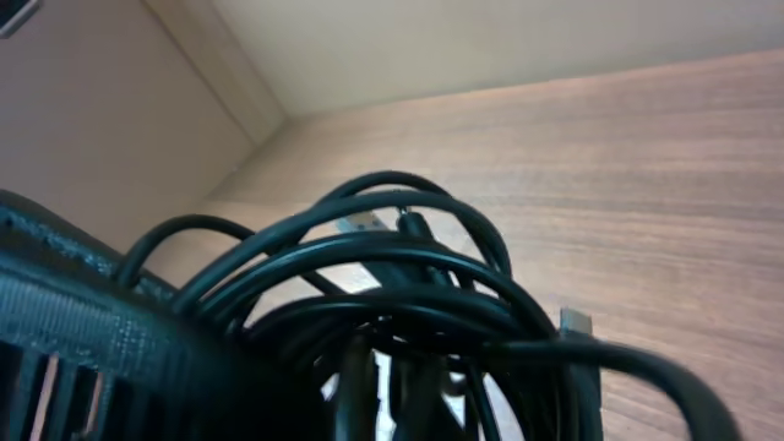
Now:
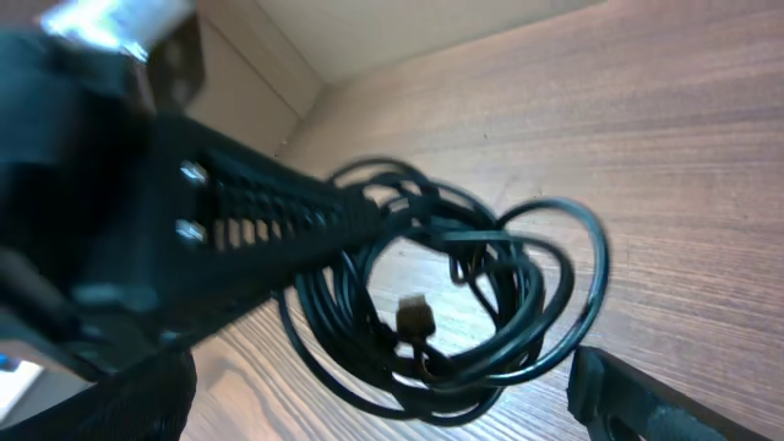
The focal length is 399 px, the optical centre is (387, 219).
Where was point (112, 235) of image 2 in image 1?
moved
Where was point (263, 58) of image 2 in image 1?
[226, 81]
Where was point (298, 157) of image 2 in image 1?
[249, 187]
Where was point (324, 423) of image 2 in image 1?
out of view
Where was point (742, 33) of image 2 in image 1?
[701, 129]
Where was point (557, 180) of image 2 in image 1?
[517, 252]
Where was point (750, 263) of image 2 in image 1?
[718, 375]
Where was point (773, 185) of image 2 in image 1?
[737, 289]
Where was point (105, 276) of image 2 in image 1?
moved
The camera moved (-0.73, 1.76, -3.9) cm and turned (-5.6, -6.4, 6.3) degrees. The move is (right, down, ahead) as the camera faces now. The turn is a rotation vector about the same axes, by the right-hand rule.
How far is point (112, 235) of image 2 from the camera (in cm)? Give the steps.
In image 1: it moved, so can't triangulate
Depth by eye ≈ 9.7 cm
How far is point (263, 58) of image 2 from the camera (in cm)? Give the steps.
In image 1: (226, 81)
Lens distortion: small
Without the rotation = (226, 81) rotated by (5.6, 6.4, -6.3) degrees = (255, 59)
Parallax in x = 255 - 263 = -8 px, too small to triangulate
Depth by eye ≈ 86.5 cm
